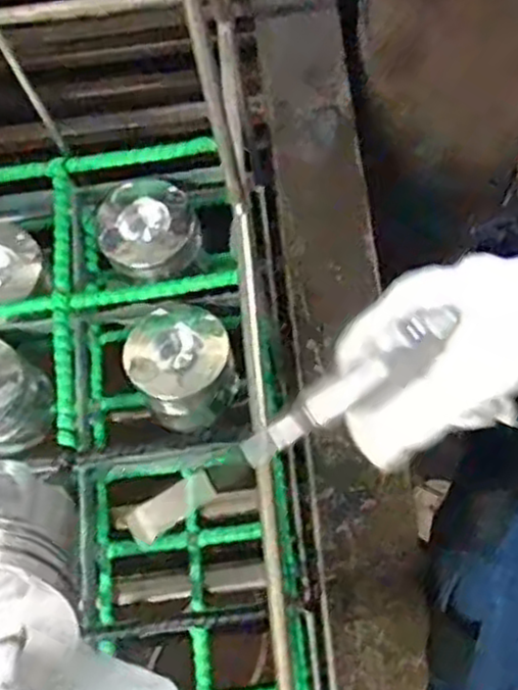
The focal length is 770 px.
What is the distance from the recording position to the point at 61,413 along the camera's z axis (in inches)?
24.05

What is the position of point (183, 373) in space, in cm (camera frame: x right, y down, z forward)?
(-6.2, 2.3, 64.1)

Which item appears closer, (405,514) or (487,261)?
(487,261)

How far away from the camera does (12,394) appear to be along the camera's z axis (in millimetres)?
669

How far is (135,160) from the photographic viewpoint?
2.278 ft

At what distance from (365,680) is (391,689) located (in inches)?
0.86

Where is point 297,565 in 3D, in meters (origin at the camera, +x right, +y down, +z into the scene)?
(0.033, 0.186, 0.648)

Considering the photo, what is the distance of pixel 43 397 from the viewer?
686 mm

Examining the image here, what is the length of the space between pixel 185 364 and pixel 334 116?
0.303 m

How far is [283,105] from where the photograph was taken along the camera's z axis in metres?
0.748

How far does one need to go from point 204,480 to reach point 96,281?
0.223 metres

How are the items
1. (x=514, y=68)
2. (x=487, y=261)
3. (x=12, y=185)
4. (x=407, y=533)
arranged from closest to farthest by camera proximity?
(x=487, y=261) < (x=407, y=533) < (x=12, y=185) < (x=514, y=68)

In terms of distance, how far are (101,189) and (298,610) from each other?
1.343 ft

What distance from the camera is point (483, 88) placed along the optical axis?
0.847 meters

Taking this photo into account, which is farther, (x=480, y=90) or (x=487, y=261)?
(x=480, y=90)

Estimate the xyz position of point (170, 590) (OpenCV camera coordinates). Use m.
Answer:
(-0.075, 0.208, 0.659)

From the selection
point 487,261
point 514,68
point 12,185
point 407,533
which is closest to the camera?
point 487,261

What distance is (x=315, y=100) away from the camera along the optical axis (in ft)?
2.520

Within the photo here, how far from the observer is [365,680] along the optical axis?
1.944 feet

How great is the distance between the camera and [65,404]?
24.20 inches

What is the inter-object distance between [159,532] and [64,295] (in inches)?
8.57

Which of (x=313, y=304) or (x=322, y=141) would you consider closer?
(x=313, y=304)

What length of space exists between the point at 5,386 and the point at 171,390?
14.6 centimetres
